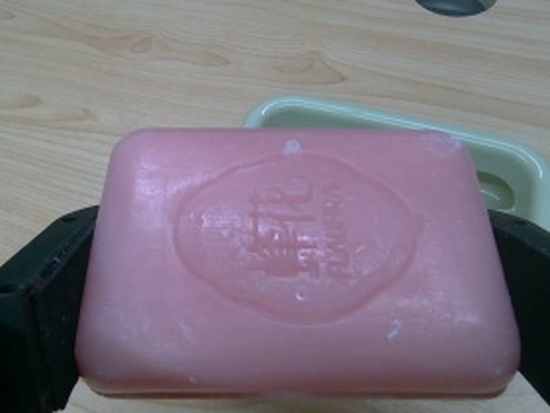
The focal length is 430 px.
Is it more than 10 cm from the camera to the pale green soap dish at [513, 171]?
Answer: Yes
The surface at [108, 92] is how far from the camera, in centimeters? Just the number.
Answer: 24.1
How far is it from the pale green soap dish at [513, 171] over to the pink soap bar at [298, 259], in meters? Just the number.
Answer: 0.133
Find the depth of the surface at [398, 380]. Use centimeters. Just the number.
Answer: 6.8
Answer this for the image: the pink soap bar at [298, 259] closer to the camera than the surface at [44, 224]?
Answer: Yes
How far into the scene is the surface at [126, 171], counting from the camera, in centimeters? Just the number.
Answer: 8.1
